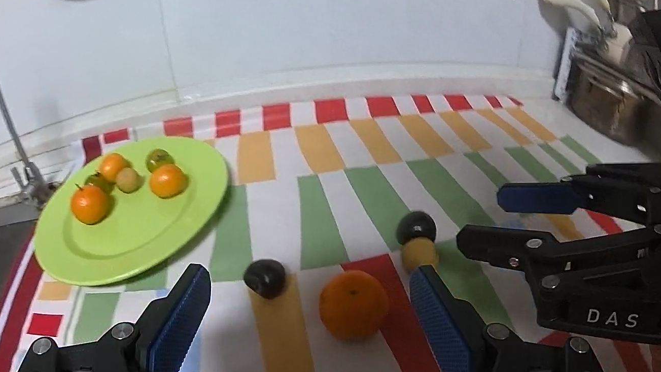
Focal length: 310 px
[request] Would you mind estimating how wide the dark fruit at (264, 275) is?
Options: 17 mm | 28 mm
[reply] 28 mm
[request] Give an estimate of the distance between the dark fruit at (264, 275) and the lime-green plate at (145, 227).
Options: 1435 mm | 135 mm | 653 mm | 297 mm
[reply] 135 mm
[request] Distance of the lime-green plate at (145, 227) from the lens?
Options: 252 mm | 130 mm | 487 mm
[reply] 252 mm
